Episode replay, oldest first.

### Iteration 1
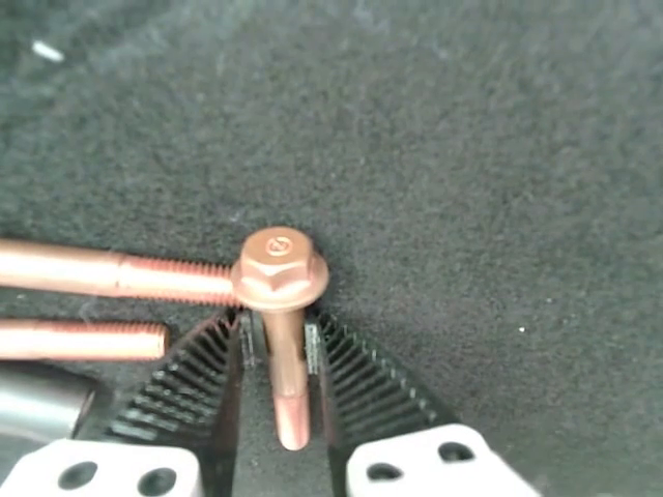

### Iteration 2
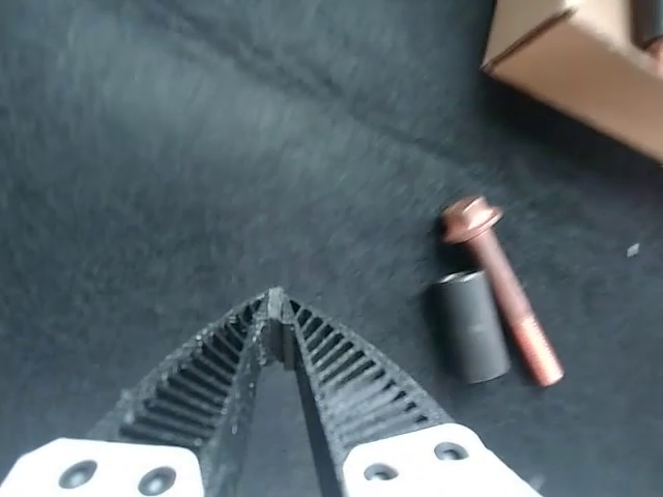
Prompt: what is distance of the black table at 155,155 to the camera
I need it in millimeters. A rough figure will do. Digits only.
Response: 134

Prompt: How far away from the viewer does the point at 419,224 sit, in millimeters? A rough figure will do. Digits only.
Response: 159

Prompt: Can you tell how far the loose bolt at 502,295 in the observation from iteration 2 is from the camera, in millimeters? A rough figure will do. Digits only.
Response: 158

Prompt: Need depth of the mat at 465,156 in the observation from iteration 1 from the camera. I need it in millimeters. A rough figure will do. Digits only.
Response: 106

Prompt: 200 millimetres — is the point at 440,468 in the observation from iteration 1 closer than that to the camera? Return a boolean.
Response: True

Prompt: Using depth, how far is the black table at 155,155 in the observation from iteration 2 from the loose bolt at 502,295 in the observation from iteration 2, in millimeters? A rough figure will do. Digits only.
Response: 119

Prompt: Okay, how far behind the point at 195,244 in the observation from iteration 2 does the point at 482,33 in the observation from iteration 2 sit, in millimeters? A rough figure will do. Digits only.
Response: 41

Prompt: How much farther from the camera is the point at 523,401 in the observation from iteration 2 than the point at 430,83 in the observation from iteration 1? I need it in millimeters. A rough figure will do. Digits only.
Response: 68

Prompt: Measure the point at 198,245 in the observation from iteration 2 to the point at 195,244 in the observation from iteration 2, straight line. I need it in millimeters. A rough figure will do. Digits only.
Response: 1

